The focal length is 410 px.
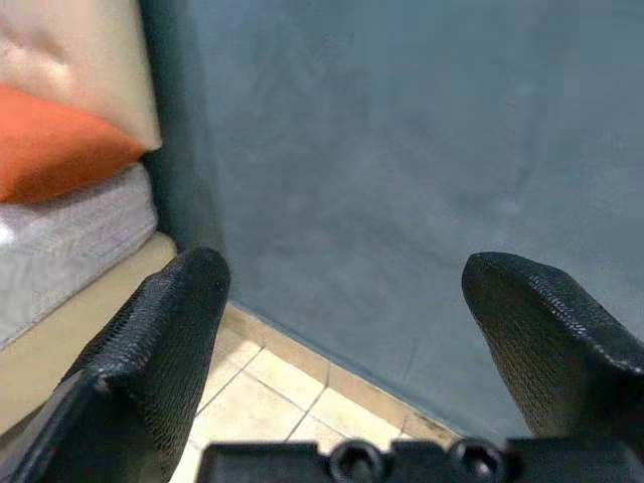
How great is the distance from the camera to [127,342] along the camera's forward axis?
0.061 meters

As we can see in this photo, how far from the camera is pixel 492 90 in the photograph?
1.484ft

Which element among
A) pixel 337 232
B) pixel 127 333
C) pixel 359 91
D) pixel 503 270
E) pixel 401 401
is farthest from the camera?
pixel 401 401

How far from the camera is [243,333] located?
100.4 centimetres

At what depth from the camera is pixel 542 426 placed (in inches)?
2.81

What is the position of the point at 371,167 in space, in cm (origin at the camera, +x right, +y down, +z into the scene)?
(7.2, -10.3, 59.4)

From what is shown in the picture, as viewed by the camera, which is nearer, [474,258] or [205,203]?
[474,258]

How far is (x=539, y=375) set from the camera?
0.072 meters

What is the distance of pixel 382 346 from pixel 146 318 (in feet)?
2.499

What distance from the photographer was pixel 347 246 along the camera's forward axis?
70.4 centimetres

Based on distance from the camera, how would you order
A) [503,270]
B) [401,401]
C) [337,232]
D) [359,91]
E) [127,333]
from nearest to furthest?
1. [127,333]
2. [503,270]
3. [359,91]
4. [337,232]
5. [401,401]

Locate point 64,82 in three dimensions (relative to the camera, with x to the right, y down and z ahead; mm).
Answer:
(-507, -307, 795)

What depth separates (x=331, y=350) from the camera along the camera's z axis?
0.884 metres

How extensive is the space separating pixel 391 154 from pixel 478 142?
0.119m

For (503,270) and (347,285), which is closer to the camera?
(503,270)

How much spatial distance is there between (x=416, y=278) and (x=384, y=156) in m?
0.204

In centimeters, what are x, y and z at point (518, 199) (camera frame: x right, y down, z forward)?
(23.9, -4.7, 49.5)

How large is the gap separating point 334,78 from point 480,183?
243 millimetres

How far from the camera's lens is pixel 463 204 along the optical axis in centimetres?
53.8

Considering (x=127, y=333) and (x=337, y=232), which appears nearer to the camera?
(x=127, y=333)

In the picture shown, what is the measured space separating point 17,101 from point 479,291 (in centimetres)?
89.2

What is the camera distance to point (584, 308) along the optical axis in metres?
0.068

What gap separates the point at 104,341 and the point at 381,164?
1.795 feet
